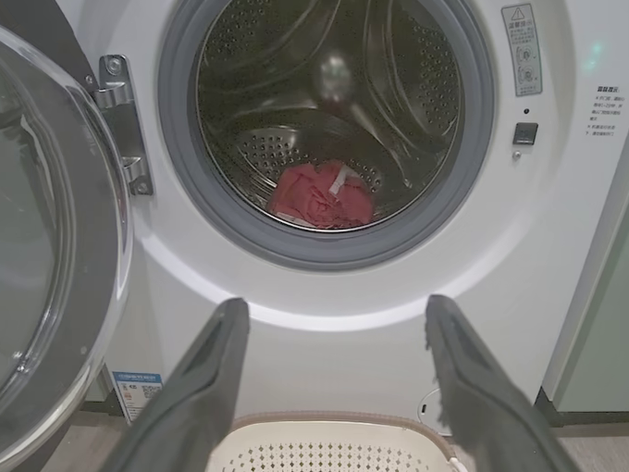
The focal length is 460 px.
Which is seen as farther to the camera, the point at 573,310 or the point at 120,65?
the point at 573,310

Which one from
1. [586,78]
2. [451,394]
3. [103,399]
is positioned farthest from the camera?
[103,399]

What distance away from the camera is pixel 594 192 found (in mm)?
453

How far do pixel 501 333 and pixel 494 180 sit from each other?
204 mm

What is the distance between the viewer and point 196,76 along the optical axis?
45.4 cm

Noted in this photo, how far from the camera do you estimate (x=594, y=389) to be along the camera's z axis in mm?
604

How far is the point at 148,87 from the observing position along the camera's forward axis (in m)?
0.458

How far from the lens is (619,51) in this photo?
0.385m

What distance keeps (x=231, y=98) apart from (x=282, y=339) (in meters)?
0.401

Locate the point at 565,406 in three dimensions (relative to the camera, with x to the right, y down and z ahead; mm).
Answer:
(364, 248, 625)

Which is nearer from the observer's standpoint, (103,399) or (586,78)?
(586,78)

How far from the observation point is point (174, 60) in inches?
17.42

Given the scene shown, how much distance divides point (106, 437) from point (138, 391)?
156mm

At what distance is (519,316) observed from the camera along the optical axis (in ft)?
1.772

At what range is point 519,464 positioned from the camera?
6.2 cm

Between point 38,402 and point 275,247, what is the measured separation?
286 millimetres

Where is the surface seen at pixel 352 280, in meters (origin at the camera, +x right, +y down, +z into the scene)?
(0.047, 0.055, 0.558)

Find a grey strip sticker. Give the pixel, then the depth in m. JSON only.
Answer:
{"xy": [523, 50], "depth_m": 0.409}
